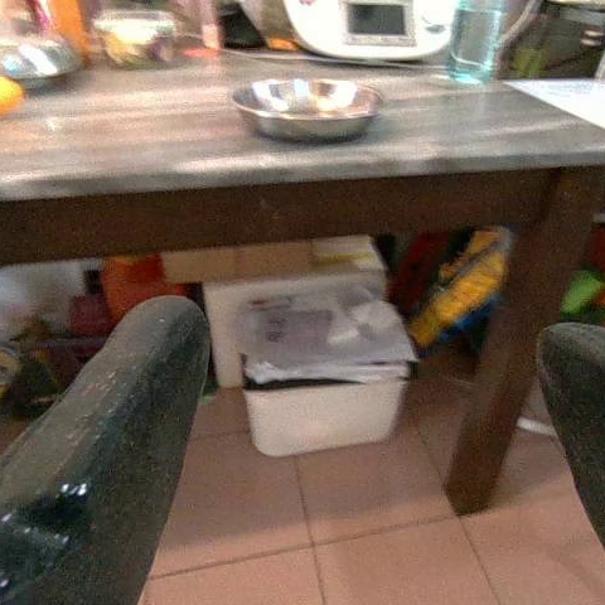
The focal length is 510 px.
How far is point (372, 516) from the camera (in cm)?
95.0
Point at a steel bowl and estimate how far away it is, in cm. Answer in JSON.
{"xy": [351, 103], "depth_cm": 54.9}
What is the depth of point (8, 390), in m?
1.048
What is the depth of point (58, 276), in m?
1.079
